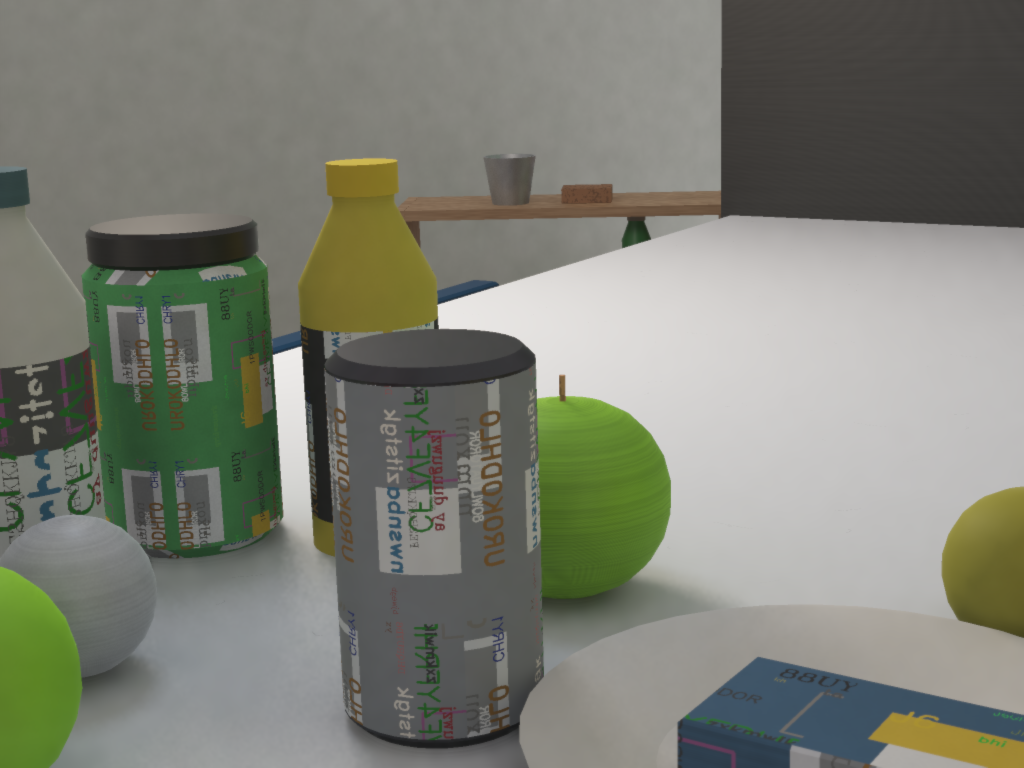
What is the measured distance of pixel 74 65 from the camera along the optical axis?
3.967 meters

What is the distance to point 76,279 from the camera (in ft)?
13.327

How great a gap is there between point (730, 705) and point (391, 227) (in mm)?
361

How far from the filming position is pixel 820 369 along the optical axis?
976 mm

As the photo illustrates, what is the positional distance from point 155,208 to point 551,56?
1514 mm

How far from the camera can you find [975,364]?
0.978 m

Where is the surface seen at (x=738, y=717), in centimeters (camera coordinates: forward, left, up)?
(30.9, -4.5, -6.7)

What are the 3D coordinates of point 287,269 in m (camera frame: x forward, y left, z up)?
(4.495, 0.652, 0.332)

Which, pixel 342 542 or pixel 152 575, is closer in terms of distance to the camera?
pixel 342 542

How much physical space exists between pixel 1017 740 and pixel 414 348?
0.783ft

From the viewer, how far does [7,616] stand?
0.433 metres

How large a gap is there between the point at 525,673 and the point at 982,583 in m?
0.159

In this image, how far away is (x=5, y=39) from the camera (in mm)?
3838

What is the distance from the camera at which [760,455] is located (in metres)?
0.791

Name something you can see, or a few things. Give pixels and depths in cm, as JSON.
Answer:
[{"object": "ball", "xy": [90, 584], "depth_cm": 51.8}, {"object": "jar", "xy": [184, 382], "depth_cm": 64.0}]

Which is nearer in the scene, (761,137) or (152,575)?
(152,575)

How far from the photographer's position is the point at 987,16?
1539mm

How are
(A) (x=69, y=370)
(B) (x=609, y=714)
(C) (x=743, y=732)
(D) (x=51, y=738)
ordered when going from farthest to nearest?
(A) (x=69, y=370)
(B) (x=609, y=714)
(D) (x=51, y=738)
(C) (x=743, y=732)
